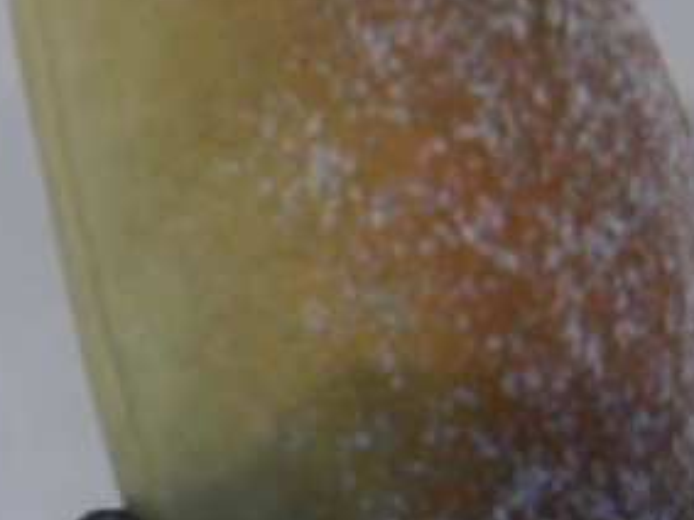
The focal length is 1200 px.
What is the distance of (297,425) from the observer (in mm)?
92

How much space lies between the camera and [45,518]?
0.540 feet

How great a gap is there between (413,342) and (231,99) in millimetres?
23

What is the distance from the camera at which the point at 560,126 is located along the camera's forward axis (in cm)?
9.4

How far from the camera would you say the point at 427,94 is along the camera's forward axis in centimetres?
9.1

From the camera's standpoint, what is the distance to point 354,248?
0.090 meters

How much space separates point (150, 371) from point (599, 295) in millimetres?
37

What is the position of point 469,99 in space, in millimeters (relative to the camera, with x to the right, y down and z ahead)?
(9, -12, 91)

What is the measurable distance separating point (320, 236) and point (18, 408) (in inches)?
3.45

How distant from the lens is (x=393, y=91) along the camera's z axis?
0.298ft

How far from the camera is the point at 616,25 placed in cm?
10.3

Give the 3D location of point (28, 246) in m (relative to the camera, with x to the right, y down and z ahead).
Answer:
(-0.042, -0.002, 0.163)

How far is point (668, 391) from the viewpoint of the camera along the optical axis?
0.325 ft

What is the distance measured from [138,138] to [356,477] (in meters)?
0.032

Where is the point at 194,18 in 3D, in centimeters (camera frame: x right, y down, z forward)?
(-1.2, -1.9, 9.5)

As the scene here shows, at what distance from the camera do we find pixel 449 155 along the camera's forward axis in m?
0.090

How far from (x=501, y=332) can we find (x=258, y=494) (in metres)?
0.023

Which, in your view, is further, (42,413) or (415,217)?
(42,413)

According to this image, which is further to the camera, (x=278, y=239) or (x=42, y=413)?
(x=42, y=413)
